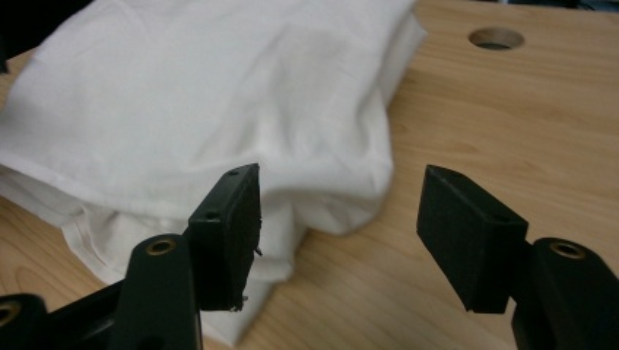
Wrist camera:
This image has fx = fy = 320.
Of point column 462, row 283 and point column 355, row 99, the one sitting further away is point column 355, row 99.
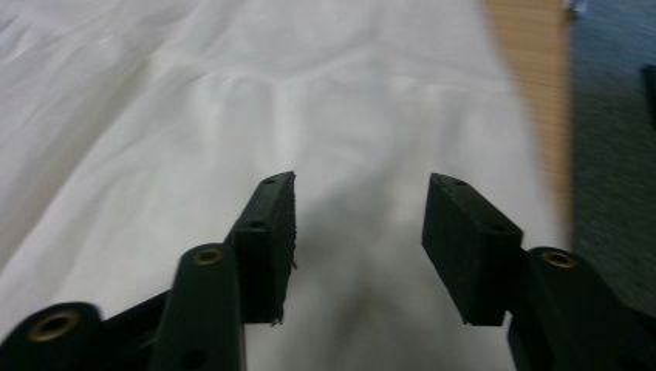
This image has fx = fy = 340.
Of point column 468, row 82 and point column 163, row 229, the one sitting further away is point column 468, row 82.
